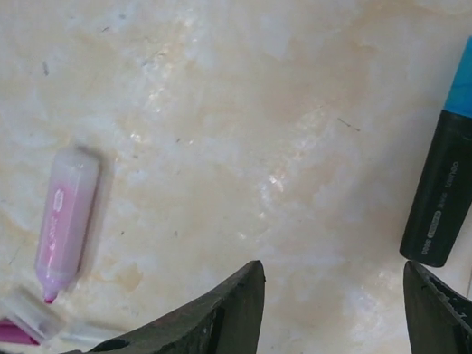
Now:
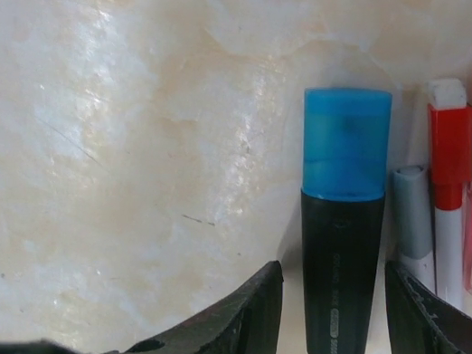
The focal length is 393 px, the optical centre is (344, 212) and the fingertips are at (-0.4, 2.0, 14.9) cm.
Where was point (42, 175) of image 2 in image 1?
[246, 65]
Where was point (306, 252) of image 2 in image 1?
[431, 158]
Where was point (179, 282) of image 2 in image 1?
[314, 172]
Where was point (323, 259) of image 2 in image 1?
[442, 166]
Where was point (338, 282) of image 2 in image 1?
[450, 186]
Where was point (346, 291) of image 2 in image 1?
[451, 199]
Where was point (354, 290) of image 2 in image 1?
[459, 199]
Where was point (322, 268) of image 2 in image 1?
[438, 173]
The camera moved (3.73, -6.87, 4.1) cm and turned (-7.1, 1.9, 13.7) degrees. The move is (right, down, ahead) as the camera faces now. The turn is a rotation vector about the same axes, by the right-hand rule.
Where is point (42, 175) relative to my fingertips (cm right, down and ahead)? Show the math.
In image 1: (246, 65)
Lens distortion: small
Corrected for the turn = (246, 65) rotated by (7.1, -1.9, -13.7) degrees = (186, 37)
Disparity in x = 186 - 42 = 144 px
Pixels from centre = 186 - 344 = -158 px
Depth = (focal length · move right - pixels from centre · move ahead) / disparity = (393 · 3.73 - (-158) · 4.1) / 144 = (1465.89 - (-647.8)) / 144 = 2113.69 / 144 = 14.7 cm
Right of the camera ≈ -11.5 cm
Down from the camera ≈ -1.4 cm
Offset = (right, down, depth) - fingertips = (-11.5, -1.4, 14.7) - (-0.4, 2.0, 14.9) = (-11.1, -3.4, -0.2) cm
Between the fingers? no
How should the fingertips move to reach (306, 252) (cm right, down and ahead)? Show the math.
In image 1: (431, 158)
Lens distortion: small
Corrected for the turn = (431, 158) rotated by (7.1, -1.9, -13.7) degrees = (398, 90)
Disparity in y = 90 - 252 = -162 px
Pixels from centre = 90 - 212 = -122 px
Depth = (focal length · move down - pixels from centre · move ahead) / disparity = (393 · (-6.87) - (-122) · 4.1) / (-162) = (-2699.91 - (-500.2)) / (-162) = -2199.71 / (-162) = 13.6 cm
Right of the camera = (x - centre x) · depth / focal length = (306 - 344) · 13.6 / 393 = -1.3 cm
Down from the camera = (y - centre y) · depth / focal length = (252 - 212) · 13.6 / 393 = 1.4 cm
Offset = (right, down, depth) - fingertips = (-1.3, 1.4, 13.6) - (-0.4, 2.0, 14.9) = (-0.9, -0.6, -1.3) cm
Between the fingers? maybe
